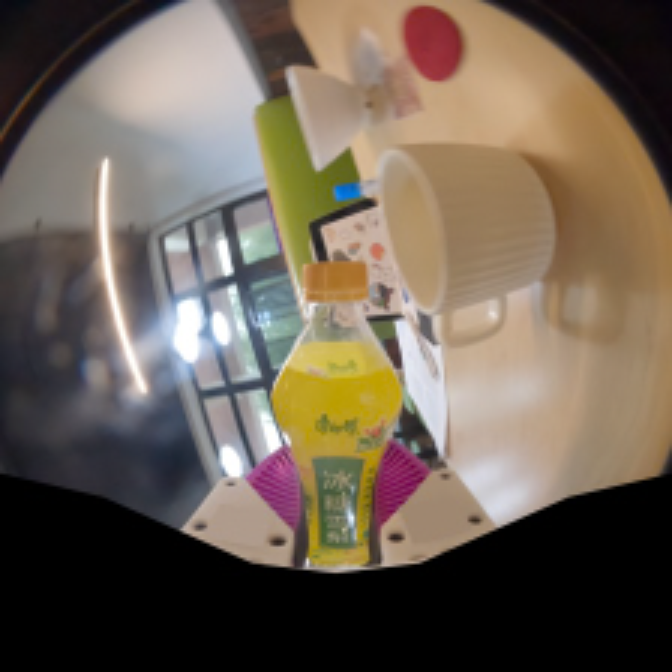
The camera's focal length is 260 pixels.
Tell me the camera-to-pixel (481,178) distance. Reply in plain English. 8.6 cm or so.
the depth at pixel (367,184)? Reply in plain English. Approximately 36.0 cm.
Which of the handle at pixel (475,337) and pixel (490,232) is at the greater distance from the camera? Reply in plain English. It's the handle at pixel (475,337).
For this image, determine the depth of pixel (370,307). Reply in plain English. Depth: 53.4 cm.
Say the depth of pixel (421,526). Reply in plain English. I'd estimate 6.5 cm.
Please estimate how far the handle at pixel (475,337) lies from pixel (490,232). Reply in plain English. About 7.2 cm.
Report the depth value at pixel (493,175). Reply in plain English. Roughly 8.6 cm from the viewpoint.
